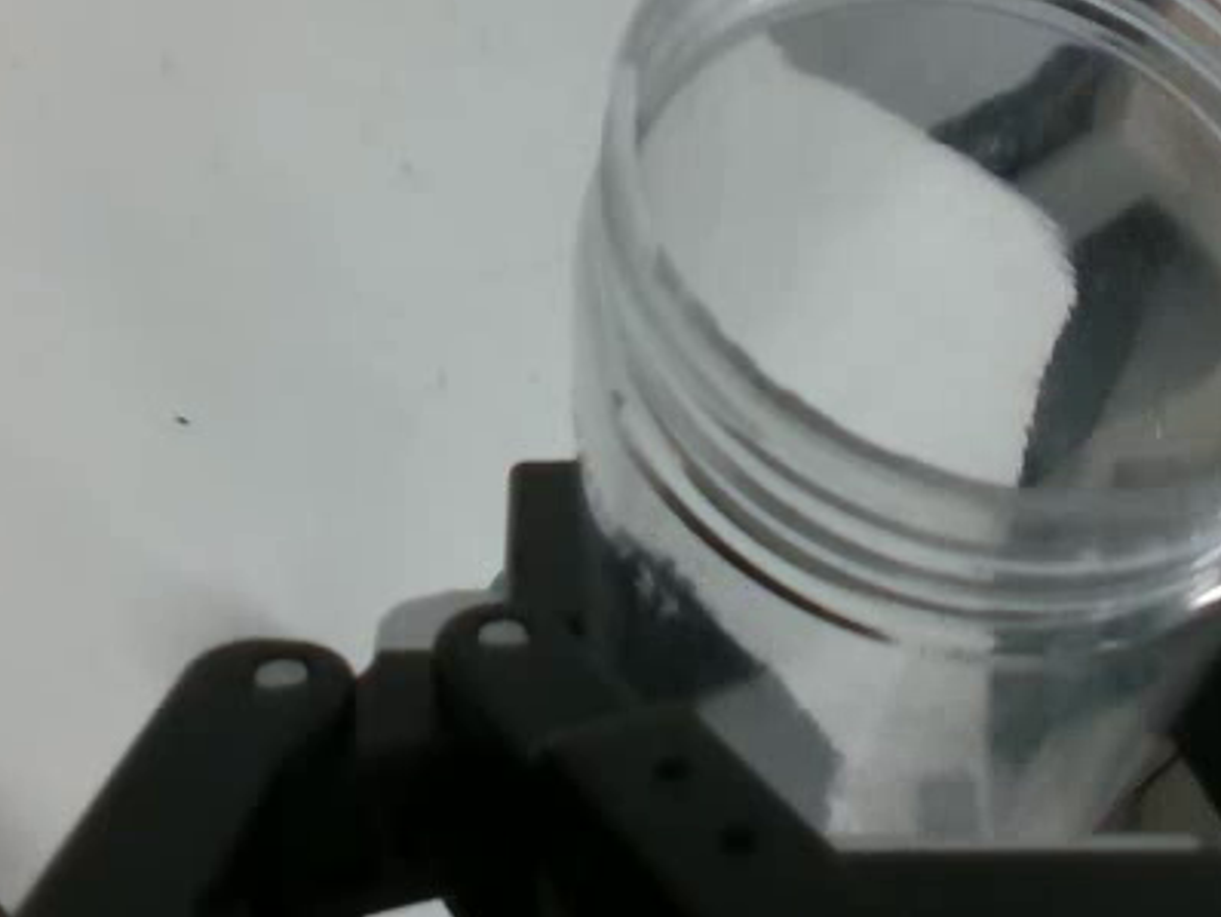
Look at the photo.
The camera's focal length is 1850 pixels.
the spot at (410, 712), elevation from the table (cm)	29.6
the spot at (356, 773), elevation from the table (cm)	29.7
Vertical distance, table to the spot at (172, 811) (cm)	30.3
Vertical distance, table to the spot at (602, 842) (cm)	32.3
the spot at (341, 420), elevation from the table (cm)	0.0
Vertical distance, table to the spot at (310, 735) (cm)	30.1
